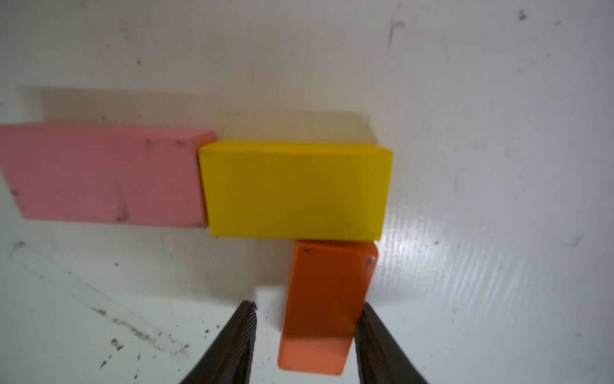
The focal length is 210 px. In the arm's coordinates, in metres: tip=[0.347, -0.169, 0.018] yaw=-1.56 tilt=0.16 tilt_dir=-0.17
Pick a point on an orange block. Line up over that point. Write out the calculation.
Orange block: at (325, 300)
Spot straight below the gripper: (305, 311)
Gap right in the image ≈ 0.007 m
Gap up in the image ≈ 0.017 m
Image right, in the arm's axes = (cos(yaw), sin(yaw)) = (cos(-1.56), sin(-1.56)) = (0.011, -1.000)
Image up, in the arm's axes = (-sin(yaw), cos(yaw)) = (1.000, 0.011)
Move = gap right · image right + gap up · image up = 0.007 · (0.011, -1.000) + 0.017 · (1.000, 0.011) = (0.017, -0.007) m
Target = tip + move = (0.347, -0.169) + (0.017, -0.007) = (0.364, -0.176) m
Distance to move = √(0.017² + (-0.007)²) = 0.018 m
Lined up before the move (within 0.02 m)? 0.018 < 0.02, so yes
